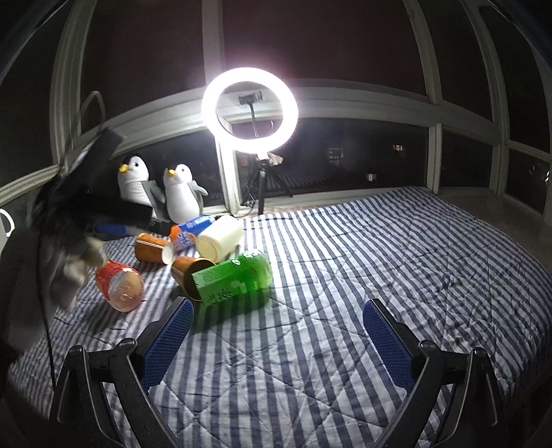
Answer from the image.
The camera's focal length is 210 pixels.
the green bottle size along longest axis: 0.122 meters
